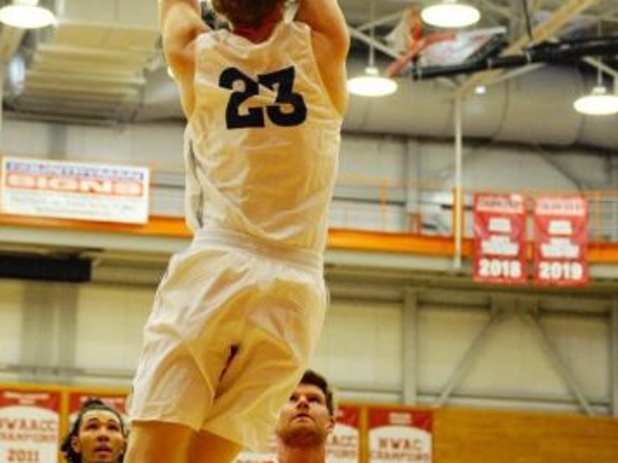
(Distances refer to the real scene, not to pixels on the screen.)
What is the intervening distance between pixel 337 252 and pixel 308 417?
20.5 meters

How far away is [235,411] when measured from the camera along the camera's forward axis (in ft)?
14.3

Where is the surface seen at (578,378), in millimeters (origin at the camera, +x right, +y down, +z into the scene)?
(4703, 2572, 29755)

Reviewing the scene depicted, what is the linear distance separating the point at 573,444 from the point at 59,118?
33.4 ft

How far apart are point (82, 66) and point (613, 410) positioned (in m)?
11.4

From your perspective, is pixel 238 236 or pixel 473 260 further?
pixel 473 260

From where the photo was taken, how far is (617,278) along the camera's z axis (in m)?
27.3

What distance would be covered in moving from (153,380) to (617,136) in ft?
86.7

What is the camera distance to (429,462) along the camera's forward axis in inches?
1043

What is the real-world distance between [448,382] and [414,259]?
335 cm

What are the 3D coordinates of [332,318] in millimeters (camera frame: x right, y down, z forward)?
(389, 1464, 28446)

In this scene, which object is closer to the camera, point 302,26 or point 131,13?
point 302,26

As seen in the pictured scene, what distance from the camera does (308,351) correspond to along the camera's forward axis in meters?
4.50

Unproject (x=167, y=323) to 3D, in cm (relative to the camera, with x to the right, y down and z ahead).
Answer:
(-36, 24, 429)

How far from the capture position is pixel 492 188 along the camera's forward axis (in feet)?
99.4

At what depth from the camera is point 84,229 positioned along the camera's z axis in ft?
82.8

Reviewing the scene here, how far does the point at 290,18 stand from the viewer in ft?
16.5

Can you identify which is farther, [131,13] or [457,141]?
[457,141]

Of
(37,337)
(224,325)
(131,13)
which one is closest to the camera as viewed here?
(224,325)

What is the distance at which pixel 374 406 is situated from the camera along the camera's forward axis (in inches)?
1042

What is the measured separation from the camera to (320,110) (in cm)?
455

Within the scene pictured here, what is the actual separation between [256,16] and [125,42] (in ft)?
62.8

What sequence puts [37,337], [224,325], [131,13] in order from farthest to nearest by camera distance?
[37,337] → [131,13] → [224,325]
